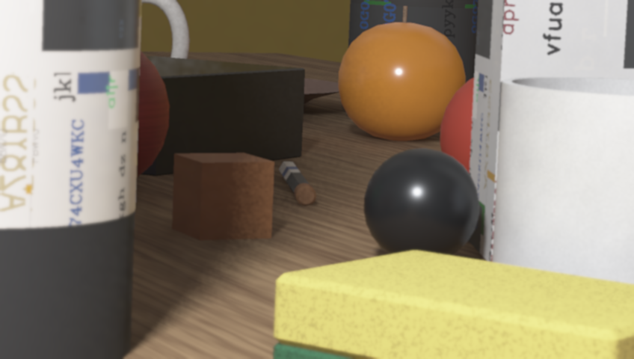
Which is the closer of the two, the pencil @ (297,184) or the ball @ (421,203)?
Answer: ball
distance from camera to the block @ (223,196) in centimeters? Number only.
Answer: 74.7
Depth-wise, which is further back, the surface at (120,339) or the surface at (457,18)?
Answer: surface at (457,18)
